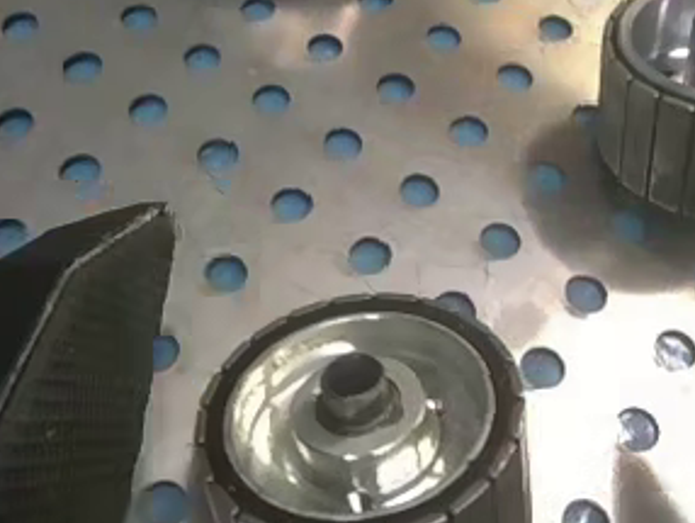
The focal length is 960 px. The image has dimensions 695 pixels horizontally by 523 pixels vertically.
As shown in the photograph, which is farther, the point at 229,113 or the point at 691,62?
the point at 229,113

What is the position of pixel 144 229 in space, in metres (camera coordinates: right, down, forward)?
(-0.021, -0.004, 0.101)

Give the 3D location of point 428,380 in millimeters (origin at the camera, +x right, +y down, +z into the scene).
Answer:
(10, 14, 113)

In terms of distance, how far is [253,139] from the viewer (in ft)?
0.526

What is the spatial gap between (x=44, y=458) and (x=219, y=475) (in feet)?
0.119

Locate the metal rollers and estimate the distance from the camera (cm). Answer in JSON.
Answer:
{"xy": [360, 497], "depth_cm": 10.5}

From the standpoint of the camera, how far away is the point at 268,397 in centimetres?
11.3

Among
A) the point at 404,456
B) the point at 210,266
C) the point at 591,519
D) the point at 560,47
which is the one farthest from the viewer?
the point at 560,47

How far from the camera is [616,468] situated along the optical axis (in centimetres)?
13.1

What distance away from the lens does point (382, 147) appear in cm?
16.0

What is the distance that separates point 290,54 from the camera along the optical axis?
0.558ft

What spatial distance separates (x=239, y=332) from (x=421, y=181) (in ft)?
0.132

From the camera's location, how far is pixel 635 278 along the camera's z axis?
14.6 cm

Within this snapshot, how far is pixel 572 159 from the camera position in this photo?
0.158m

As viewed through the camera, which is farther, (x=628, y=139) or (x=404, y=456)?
(x=628, y=139)

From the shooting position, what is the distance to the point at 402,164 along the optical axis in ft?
0.519

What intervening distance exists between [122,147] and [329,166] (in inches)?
1.36

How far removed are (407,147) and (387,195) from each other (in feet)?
0.035
